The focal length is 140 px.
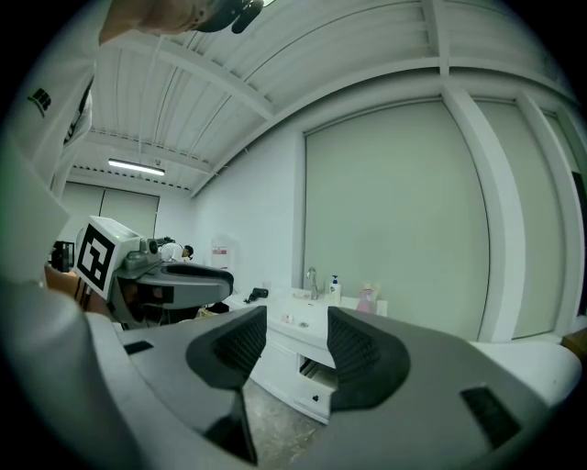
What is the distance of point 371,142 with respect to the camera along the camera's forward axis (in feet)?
3.357

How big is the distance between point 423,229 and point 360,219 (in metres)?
0.479

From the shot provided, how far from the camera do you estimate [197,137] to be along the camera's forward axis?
67.74 inches

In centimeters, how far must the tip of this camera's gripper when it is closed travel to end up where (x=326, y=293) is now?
102.1

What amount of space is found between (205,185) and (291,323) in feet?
12.829

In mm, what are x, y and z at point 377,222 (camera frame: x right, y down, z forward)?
(646, -117, 982)

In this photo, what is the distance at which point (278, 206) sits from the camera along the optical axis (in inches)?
56.16

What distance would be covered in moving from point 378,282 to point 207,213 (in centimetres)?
337.6

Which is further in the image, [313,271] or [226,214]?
[226,214]

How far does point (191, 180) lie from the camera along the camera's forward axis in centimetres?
316.5

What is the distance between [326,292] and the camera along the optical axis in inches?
40.27

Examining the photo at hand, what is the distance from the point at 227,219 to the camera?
2141mm

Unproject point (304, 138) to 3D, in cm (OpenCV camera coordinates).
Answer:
(11.7, -121.5, 147.7)

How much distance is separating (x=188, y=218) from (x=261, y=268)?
376.3cm

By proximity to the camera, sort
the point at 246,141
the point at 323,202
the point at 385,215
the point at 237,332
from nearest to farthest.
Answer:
the point at 237,332 < the point at 385,215 < the point at 323,202 < the point at 246,141

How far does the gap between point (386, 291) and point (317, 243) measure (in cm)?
70.8

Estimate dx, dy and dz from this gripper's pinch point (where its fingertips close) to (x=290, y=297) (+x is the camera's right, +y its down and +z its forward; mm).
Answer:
(-27, 436, 963)

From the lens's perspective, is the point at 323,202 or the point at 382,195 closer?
the point at 382,195

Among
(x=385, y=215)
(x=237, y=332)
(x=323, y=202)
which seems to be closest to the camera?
(x=237, y=332)

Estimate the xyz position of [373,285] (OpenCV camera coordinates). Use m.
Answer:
(0.523, 0.320, 0.815)

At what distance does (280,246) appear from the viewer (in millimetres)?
1361

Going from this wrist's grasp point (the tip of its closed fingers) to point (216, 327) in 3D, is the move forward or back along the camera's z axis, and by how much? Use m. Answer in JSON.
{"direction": "back", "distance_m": 0.043}

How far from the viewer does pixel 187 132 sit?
1.573 metres

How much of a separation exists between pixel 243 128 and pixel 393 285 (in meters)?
2.621

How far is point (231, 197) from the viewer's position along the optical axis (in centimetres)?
213.2

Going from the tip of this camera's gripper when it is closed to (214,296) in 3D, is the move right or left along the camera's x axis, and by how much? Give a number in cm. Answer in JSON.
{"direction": "left", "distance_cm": 8.1}

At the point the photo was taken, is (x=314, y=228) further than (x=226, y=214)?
No
